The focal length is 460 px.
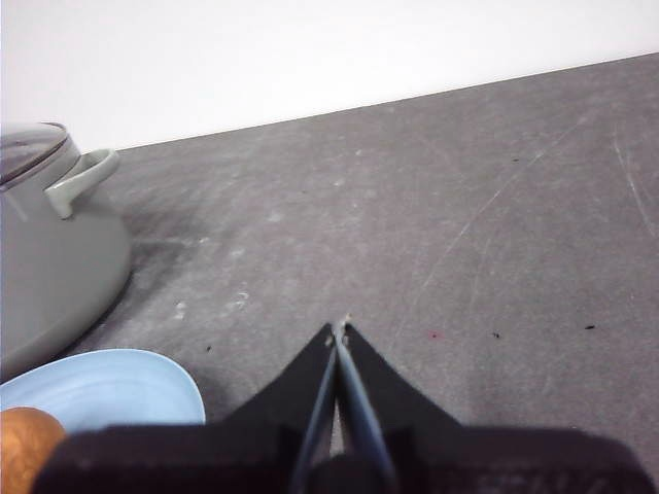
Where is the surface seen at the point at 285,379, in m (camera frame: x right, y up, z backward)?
(-0.011, -0.027, -0.095)

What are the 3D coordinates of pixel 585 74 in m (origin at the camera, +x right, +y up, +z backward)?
(0.339, 0.235, -0.639)

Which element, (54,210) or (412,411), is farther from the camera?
(54,210)

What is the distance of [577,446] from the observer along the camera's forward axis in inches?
2.18

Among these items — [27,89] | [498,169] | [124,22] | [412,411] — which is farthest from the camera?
[27,89]

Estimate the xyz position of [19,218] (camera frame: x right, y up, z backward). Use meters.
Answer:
(-0.210, 0.018, -0.307)

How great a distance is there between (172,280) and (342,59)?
0.46 meters

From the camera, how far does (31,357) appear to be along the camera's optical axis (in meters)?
0.32

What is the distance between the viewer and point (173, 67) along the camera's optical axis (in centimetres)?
75.1

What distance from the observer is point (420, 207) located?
434mm

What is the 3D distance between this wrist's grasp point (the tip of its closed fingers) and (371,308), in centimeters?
19.9

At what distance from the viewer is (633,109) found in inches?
20.17

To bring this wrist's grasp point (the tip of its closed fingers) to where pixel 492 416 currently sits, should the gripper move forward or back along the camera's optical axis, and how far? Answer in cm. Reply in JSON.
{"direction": "forward", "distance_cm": 10.6}

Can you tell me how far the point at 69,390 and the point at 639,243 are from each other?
15.85 inches

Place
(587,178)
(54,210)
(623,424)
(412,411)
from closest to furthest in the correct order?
(412,411) < (623,424) < (54,210) < (587,178)

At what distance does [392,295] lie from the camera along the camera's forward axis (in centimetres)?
33.6

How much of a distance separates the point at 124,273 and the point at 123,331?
0.170 ft

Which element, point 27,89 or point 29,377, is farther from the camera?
point 27,89

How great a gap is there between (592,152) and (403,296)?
262 mm

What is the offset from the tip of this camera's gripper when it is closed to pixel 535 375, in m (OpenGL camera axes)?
(0.108, -0.045, -0.121)

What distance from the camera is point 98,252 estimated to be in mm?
366

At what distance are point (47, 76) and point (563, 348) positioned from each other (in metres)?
0.87

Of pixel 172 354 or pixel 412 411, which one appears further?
pixel 172 354

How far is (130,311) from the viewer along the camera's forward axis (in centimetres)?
39.4

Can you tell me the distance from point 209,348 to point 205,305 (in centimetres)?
5.3

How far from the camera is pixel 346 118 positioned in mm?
711

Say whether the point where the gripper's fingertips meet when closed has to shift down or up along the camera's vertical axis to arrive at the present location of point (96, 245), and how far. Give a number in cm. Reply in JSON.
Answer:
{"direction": "up", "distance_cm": 2.6}
